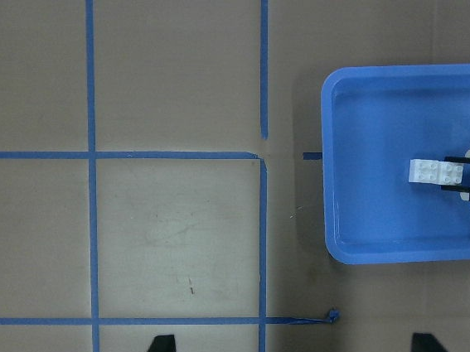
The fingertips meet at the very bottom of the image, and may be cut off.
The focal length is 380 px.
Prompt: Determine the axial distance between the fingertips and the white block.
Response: 37.5 cm along the approach axis.

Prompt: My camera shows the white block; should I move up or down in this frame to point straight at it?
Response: It's up.

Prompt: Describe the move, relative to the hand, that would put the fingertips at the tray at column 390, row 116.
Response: Roughly 16.3 cm to the right, 13.5 cm up and 39.7 cm forward.

